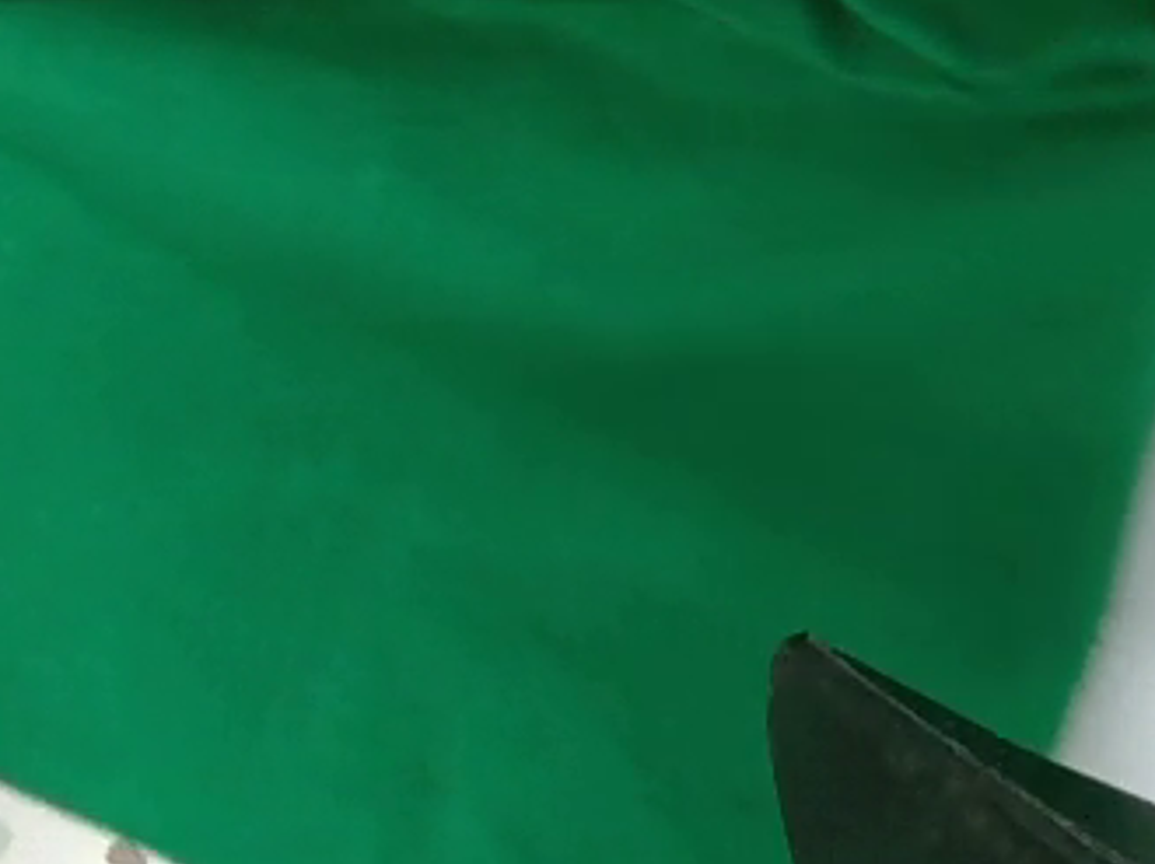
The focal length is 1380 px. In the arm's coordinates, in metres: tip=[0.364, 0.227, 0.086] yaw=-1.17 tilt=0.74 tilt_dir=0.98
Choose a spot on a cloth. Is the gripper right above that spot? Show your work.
Cloth: pixel (327, 292)
Spot straight below the gripper: (566, 523)
Error right in the image ≈ -0.036 m
Error up in the image ≈ 0.033 m
Image right, in the arm's axes = (cos(yaw), sin(yaw)) = (cos(-1.17), sin(-1.17)) = (0.390, -0.921)
Image up, in the arm's axes = (-sin(yaw), cos(yaw)) = (0.921, 0.390)
Move = error right * image right + error up * image up = -0.036 * (0.390, -0.921) + 0.033 * (0.921, 0.390) = (0.016, 0.046) m
New position = tip + move = (0.364, 0.227) + (0.016, 0.046) = (0.380, 0.273) m
Length of the move = sqrt(0.016^2 + 0.046^2) = 0.049 m
Lined up (within 0.02 m)? 0.049 >= 0.02, so no
